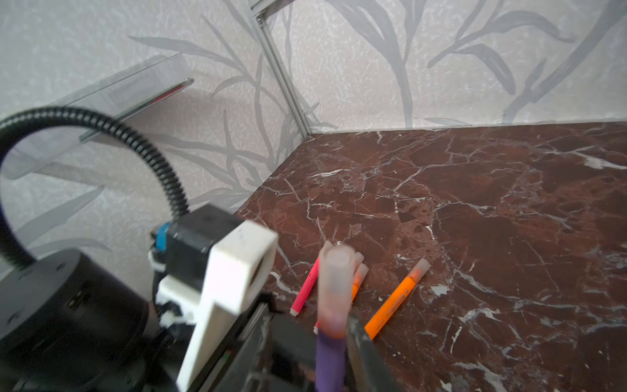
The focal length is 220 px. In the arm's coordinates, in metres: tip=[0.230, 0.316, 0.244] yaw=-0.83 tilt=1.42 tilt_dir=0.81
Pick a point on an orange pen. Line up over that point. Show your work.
Orange pen: at (386, 311)
Where the gripper would land: below the image
Offset right in the image ≈ 0.018 m
Offset up in the image ≈ 0.103 m
Image right, in the arm's axes = (cos(yaw), sin(yaw)) = (cos(-0.83), sin(-0.83)) = (0.675, -0.738)
Image up, in the arm's axes = (-sin(yaw), cos(yaw)) = (0.738, 0.675)
Move = offset right * image right + offset up * image up = 0.018 * (0.675, -0.738) + 0.103 * (0.738, 0.675) = (0.088, 0.056) m
Target = tip + move = (0.230, 0.316) + (0.088, 0.056) = (0.318, 0.372) m
Length of the move = sqrt(0.088^2 + 0.056^2) = 0.104 m
Lined up already (within 0.02 m)? 0.104 >= 0.02, so no
